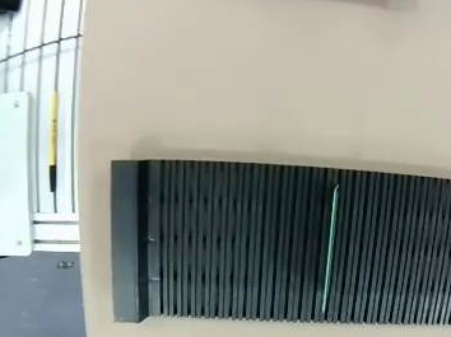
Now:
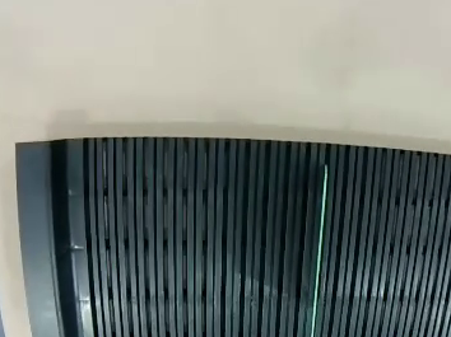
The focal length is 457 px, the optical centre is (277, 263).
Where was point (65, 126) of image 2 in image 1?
[146, 149]
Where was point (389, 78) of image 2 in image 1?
[388, 119]
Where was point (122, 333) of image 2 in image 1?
[182, 306]
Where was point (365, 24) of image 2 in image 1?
[370, 78]
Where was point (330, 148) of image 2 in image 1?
[341, 172]
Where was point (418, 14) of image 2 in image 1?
[411, 69]
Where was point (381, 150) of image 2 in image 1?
[380, 174]
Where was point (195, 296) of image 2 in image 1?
[239, 281]
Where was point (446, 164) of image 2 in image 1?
[430, 185]
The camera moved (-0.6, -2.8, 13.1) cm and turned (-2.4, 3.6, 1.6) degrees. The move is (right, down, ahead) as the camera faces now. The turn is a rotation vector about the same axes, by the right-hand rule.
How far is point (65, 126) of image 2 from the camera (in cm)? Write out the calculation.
Match in image 1: (146, 149)
Lens distortion: too large to triangulate
Depth ≈ 34.3 cm
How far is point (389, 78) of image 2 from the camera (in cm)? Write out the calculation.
Match in image 1: (388, 119)
Lens distortion: too large to triangulate
Depth ≈ 36.5 cm
